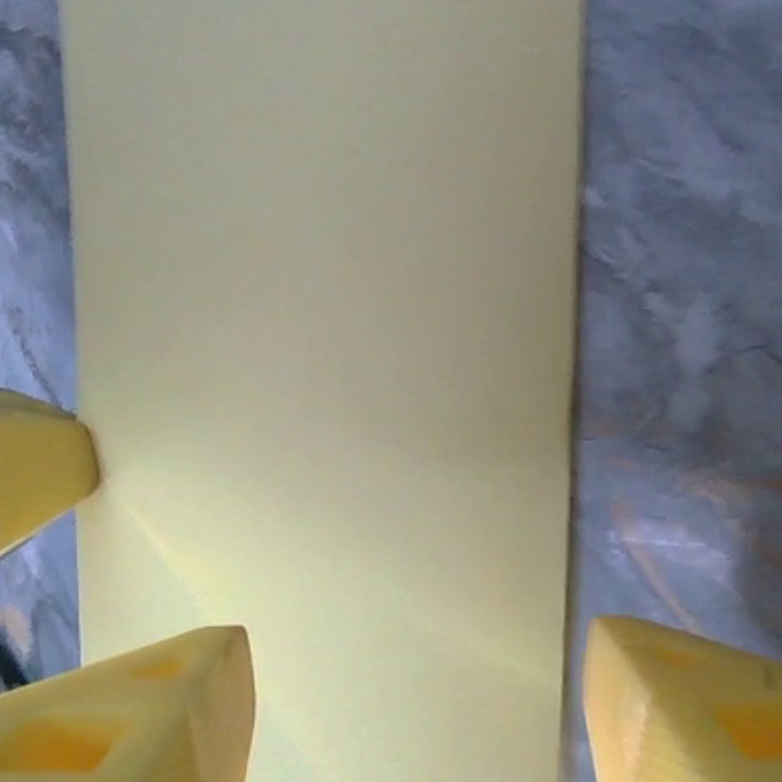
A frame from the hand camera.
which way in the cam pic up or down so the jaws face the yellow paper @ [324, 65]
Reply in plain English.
Go up to aim at the yellow paper @ [324, 65].
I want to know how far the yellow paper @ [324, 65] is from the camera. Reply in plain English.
Roughly 0.142 m from the viewpoint.
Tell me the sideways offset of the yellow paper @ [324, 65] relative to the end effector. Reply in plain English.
Probably 0.016 m to the left.
